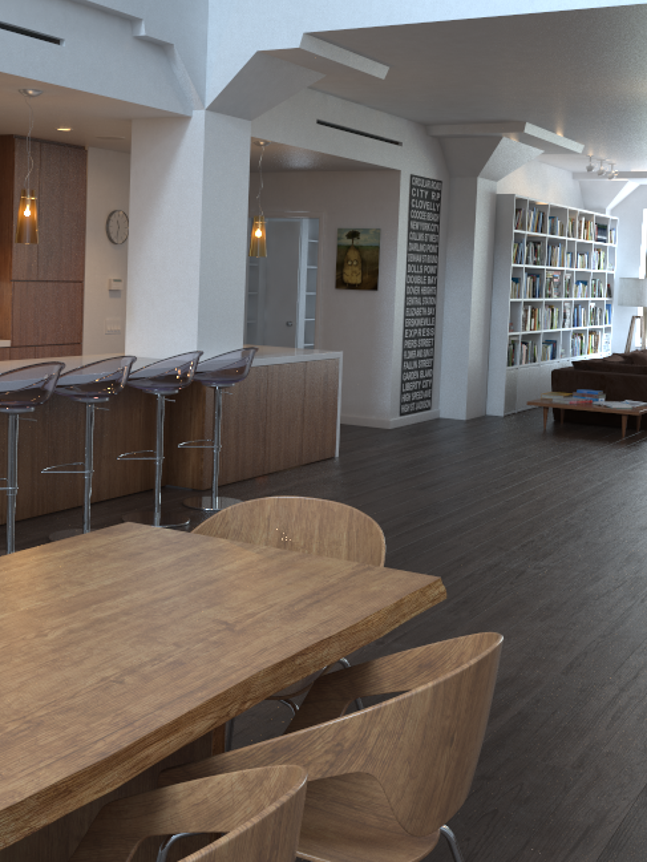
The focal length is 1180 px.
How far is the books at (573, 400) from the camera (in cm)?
1193.4
